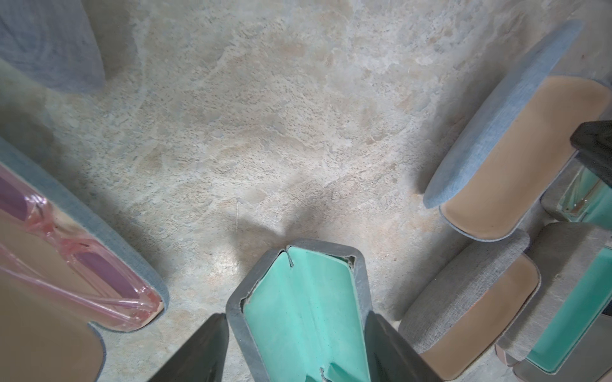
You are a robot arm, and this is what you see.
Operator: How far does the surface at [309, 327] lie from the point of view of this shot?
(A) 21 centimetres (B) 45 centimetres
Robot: (A) 21 centimetres
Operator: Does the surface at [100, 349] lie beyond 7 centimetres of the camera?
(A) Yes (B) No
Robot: (A) Yes
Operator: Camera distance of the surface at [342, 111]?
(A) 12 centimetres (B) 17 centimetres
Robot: (B) 17 centimetres
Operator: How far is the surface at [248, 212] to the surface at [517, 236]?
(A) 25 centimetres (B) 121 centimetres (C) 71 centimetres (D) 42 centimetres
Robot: (A) 25 centimetres
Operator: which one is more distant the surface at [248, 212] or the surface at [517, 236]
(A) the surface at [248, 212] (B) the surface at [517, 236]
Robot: (B) the surface at [517, 236]
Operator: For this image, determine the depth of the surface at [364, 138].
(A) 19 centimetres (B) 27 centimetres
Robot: (A) 19 centimetres
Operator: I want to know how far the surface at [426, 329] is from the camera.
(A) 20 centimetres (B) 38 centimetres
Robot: (A) 20 centimetres
